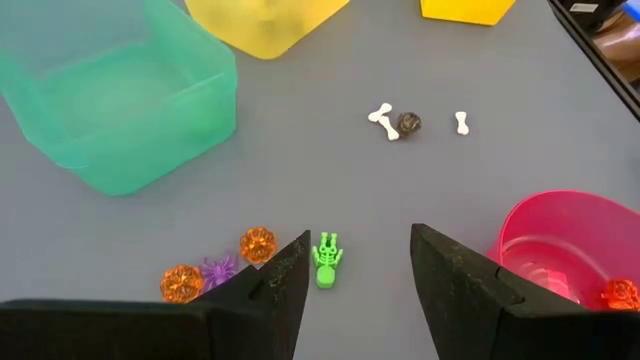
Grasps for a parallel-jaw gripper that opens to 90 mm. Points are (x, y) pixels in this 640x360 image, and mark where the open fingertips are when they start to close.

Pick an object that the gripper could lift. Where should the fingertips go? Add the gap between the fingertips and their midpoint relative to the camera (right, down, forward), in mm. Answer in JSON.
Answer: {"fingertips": [[182, 250], [203, 312]], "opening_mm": 43, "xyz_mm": [-79, 59, 196]}

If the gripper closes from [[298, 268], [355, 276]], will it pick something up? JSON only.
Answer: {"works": true}

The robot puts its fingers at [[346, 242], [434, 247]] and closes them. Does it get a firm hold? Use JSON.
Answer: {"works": false, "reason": "misses"}

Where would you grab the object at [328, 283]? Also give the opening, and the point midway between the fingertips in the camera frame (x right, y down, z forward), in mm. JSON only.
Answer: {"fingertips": [[301, 259], [356, 263]], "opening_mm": 36, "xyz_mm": [4, 50, 209]}

